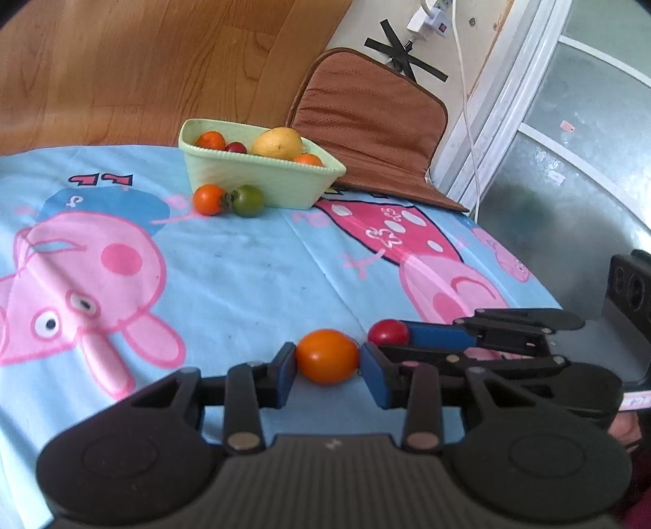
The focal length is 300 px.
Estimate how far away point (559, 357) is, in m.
0.131
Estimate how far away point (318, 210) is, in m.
0.323
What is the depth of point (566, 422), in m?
0.054
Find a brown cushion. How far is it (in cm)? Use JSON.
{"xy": [370, 134], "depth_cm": 54.7}
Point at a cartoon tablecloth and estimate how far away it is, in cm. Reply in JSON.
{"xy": [244, 276], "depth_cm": 20.3}
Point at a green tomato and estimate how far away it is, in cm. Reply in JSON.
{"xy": [249, 200], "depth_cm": 25.1}
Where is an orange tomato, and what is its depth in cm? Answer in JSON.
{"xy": [208, 199], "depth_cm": 23.2}
